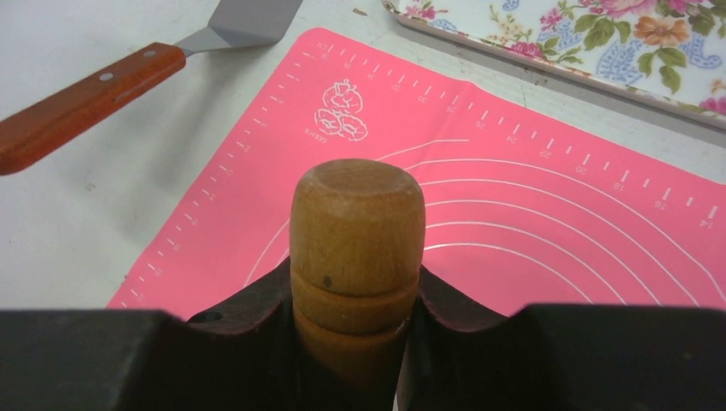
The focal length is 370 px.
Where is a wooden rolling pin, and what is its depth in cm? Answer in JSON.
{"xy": [356, 217], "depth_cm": 6.4}
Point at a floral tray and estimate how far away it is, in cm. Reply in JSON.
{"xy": [641, 47], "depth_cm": 19.8}
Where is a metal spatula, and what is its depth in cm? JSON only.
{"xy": [248, 21], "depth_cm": 27.8}
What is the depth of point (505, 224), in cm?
19.2
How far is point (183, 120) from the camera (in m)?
0.266
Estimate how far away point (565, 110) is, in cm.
20.2
